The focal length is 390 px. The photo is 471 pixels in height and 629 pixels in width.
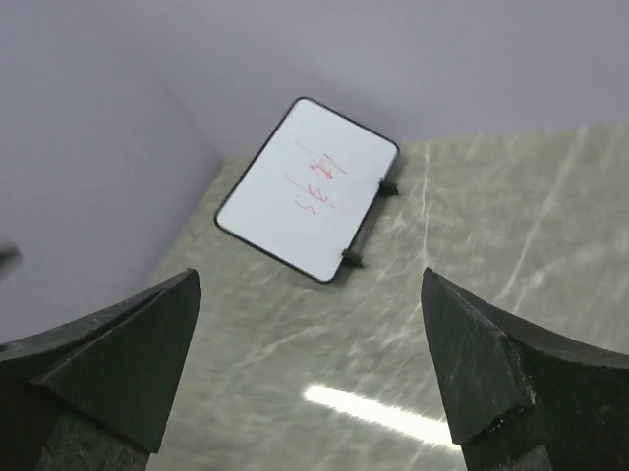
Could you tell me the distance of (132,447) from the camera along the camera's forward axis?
9.8 centimetres

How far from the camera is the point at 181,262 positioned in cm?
81.3

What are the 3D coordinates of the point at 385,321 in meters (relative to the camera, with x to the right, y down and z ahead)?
(0.086, 0.120, 0.526)

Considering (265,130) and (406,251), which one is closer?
(406,251)

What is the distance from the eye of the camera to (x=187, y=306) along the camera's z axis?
0.446 ft

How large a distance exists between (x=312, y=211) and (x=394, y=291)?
0.179 m

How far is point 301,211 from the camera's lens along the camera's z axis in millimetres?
608

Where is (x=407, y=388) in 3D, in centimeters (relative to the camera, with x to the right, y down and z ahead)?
(10.2, 18.6, 46.1)

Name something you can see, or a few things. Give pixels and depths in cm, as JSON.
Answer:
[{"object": "board", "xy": [307, 187], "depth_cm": 62.5}]

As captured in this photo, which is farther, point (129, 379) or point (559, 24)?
point (559, 24)

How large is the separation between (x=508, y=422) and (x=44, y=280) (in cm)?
83.0

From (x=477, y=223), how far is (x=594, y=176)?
166mm

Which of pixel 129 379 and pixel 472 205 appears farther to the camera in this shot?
pixel 472 205

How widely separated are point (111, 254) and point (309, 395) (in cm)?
53.9

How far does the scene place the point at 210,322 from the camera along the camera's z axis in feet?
2.161

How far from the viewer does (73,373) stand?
75mm

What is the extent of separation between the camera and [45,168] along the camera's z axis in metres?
0.686

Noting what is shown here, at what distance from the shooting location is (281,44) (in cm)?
66.3
